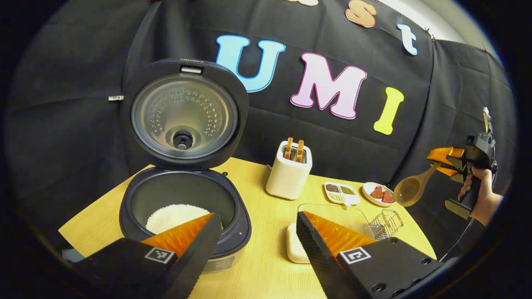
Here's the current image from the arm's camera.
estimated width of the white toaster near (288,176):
12 cm
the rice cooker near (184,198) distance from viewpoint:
35 cm
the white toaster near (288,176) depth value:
52 cm
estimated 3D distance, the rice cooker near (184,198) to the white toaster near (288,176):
32 cm
